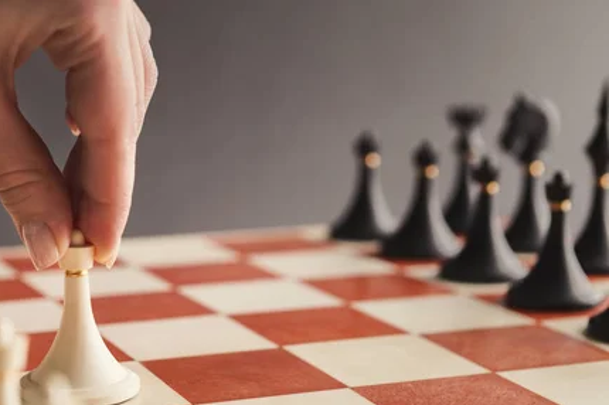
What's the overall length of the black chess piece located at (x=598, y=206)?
about 8 cm
